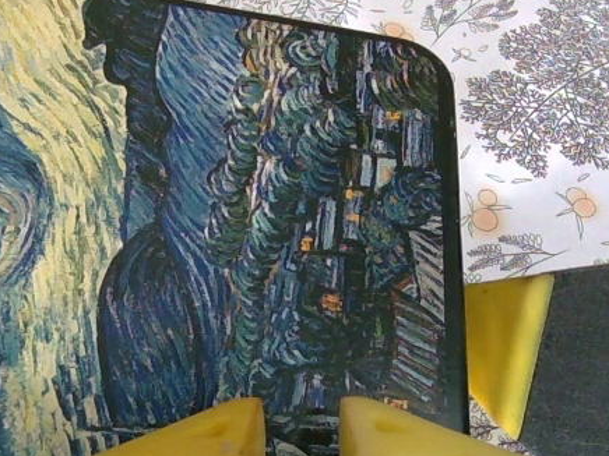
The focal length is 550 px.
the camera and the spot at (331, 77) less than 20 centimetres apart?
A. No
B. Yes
B
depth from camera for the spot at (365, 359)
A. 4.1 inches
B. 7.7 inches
A
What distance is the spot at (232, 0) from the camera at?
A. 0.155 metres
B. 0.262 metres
B
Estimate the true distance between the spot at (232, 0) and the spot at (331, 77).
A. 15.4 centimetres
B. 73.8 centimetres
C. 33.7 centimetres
A
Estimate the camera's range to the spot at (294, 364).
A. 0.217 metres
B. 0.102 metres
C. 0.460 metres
B
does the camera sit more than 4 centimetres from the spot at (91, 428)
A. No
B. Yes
B
